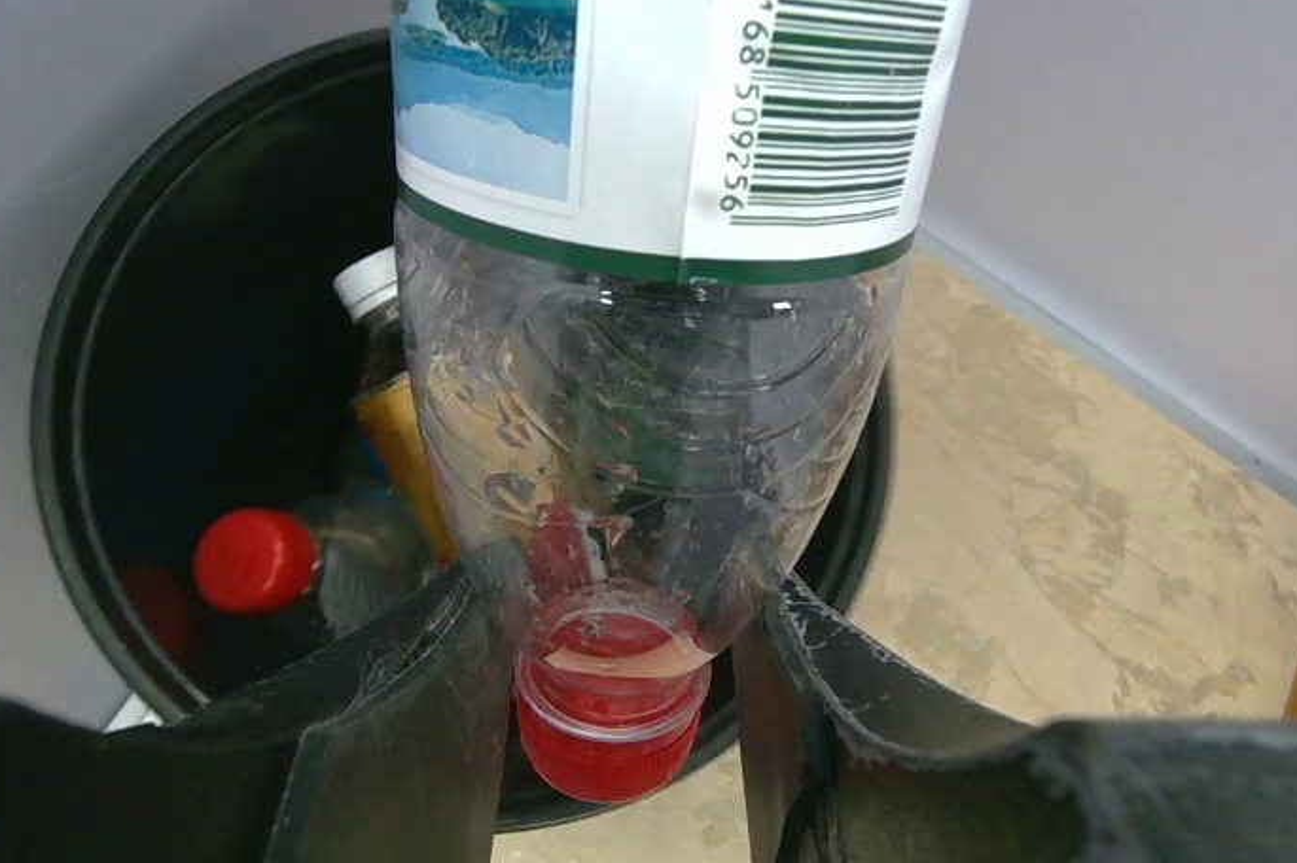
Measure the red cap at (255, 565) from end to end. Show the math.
True size ≈ 3.0 cm
Edge pixels: (255, 510), (255, 612)
Apparent size = 612 - 510 = 102 px
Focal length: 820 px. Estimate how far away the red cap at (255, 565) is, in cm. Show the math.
Depth = focal length · true size / apparent size = 820 · 3.0 / 102 = 24.1 cm
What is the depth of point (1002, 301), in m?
0.60
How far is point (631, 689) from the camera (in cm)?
11.0
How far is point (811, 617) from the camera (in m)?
0.10
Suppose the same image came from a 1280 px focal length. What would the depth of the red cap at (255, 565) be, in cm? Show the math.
Depth = focal length · true size / apparent size = 1280 · 3.0 / 102 = 37.6 cm
